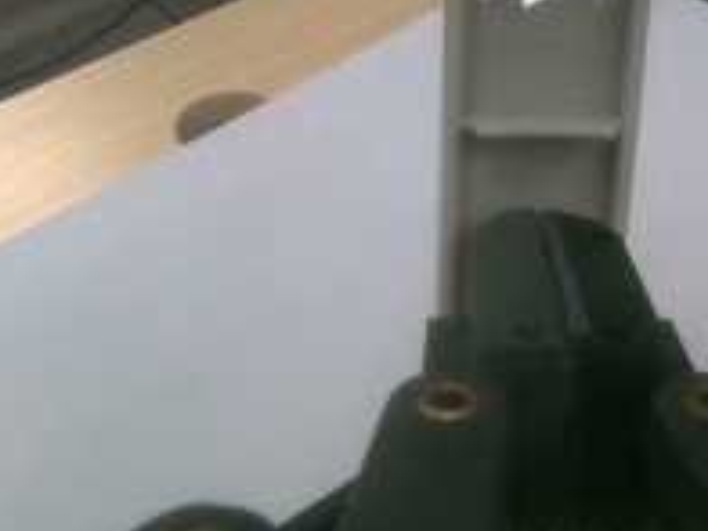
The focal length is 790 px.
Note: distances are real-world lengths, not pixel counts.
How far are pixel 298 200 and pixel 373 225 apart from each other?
0.034 m

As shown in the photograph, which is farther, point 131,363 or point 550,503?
point 131,363

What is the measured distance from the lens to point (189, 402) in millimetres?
263

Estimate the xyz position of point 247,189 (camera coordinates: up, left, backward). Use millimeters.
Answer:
(31, 42, -328)

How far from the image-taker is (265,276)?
29.7 centimetres

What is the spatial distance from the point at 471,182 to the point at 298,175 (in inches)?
8.87

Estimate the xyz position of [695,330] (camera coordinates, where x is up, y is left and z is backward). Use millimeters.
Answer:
(-24, -125, -275)

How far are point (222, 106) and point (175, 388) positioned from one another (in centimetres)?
17.9

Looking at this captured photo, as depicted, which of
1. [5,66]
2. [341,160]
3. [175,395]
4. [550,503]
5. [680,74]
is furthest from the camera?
[5,66]

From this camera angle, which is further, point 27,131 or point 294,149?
point 27,131

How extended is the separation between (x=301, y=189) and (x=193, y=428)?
0.112 meters

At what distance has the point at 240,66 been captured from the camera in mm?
423

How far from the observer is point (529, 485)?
0.259ft

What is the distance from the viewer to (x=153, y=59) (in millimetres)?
428

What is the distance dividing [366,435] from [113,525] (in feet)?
0.249

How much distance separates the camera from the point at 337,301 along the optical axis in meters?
0.289

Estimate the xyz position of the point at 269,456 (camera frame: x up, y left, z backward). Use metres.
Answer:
(-0.058, 0.025, -0.249)

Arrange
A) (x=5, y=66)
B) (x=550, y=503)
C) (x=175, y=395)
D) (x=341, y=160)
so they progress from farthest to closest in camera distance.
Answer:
(x=5, y=66), (x=341, y=160), (x=175, y=395), (x=550, y=503)

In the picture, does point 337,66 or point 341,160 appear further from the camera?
point 337,66

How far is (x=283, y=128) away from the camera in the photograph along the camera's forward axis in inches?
13.93

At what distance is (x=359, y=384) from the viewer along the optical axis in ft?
0.871

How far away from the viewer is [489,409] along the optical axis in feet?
0.228

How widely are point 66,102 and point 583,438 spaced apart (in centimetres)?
37.8
